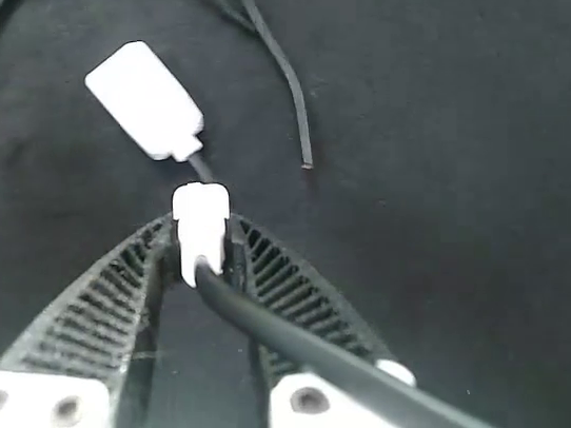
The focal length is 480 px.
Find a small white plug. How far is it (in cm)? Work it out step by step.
Location: (134, 84)
Edges: (110, 57), (191, 153)
Span in pixels = √((191 - 110)² + (153 - 57)²) = 126 px
Actual span ≈ 5.7 cm
Distance = focal length × actual span / span in pixels = 480 × 5.7 / 126 = 21.7 cm
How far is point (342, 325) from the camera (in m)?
0.092
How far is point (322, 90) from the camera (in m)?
0.235
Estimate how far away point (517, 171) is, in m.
0.226
